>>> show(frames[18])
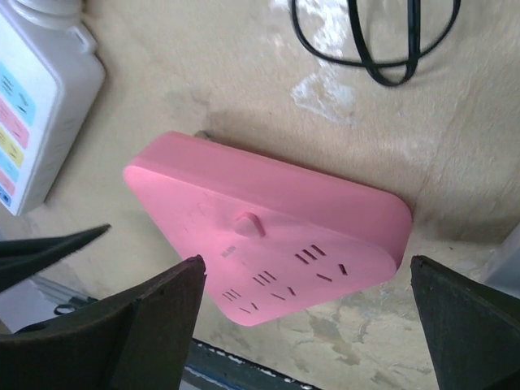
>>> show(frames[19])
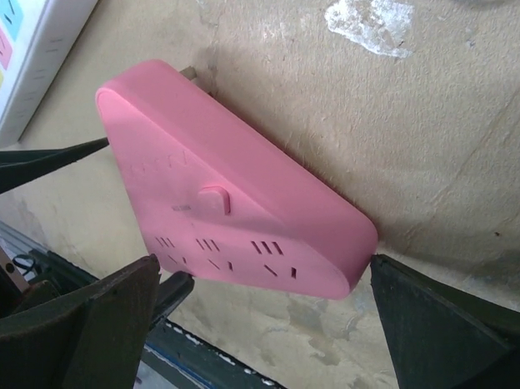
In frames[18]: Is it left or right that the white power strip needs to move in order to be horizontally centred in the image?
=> Right.
